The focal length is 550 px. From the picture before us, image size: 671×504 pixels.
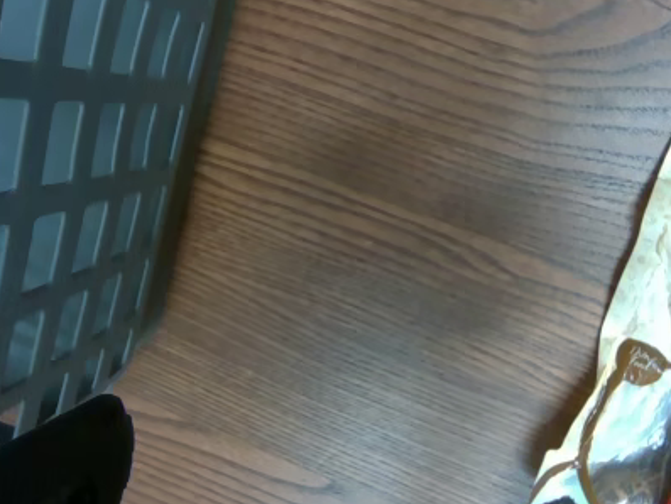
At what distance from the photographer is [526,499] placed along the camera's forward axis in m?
0.284

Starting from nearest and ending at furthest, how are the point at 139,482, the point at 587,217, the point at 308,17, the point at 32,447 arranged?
1. the point at 32,447
2. the point at 587,217
3. the point at 308,17
4. the point at 139,482

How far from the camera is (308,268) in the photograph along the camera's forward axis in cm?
29.5

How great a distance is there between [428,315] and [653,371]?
0.110 m

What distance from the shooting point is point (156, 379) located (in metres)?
0.338

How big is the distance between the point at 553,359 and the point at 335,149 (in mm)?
152

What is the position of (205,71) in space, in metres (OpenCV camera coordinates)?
(-0.061, -0.087, 0.272)

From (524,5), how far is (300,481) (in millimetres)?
279

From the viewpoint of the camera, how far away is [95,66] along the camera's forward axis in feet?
0.576

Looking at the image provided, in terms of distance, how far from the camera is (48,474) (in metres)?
0.080

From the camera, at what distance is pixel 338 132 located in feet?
0.902

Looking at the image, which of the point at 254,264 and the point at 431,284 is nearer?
the point at 431,284

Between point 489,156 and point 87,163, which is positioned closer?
point 87,163

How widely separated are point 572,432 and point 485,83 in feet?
0.560

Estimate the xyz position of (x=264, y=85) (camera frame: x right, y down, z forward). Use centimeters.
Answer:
(-3.5, -8.4, 28.2)

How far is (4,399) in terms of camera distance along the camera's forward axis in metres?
0.192

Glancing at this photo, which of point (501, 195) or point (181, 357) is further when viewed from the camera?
point (181, 357)

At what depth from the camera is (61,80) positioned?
0.163m

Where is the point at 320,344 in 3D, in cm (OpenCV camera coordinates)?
(-0.7, 4.9, 30.2)

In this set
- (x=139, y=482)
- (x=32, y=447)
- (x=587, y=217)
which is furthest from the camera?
(x=139, y=482)

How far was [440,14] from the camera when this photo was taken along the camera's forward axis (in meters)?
0.249

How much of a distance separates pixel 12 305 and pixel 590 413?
236mm

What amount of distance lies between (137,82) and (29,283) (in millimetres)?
76
